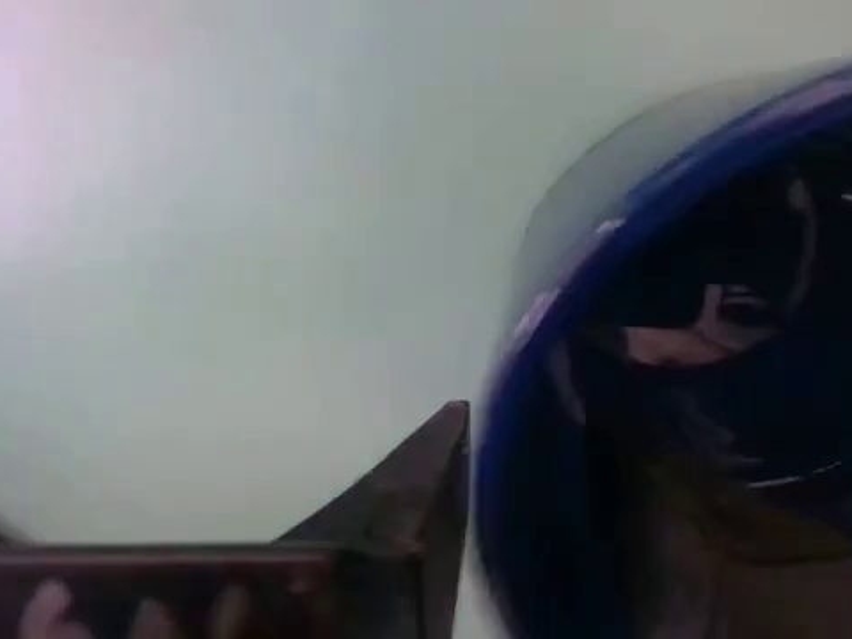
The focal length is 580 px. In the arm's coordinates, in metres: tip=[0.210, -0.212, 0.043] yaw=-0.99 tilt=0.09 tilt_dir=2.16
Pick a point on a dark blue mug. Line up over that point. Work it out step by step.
Dark blue mug: pixel (757, 357)
Spot straight below the gripper: (530, 425)
Gap right in the image ≈ 0.059 m
Gap up in the image ≈ -0.004 m
Image right, in the arm's axes = (cos(yaw), sin(yaw)) = (cos(-0.99), sin(-0.99)) = (0.549, -0.836)
Image up, in the arm's axes = (-sin(yaw), cos(yaw)) = (0.836, 0.549)
Move = gap right · image right + gap up · image up = 0.059 · (0.549, -0.836) + (-0.004) · (0.836, 0.549) = (0.029, -0.052) m
Target = tip + move = (0.210, -0.212) + (0.029, -0.052) = (0.239, -0.264) m
Length of the move = √(0.029² + (-0.052)²) = 0.060 m
Lined up already (within 0.02 m)? 0.060 ≥ 0.02, so no
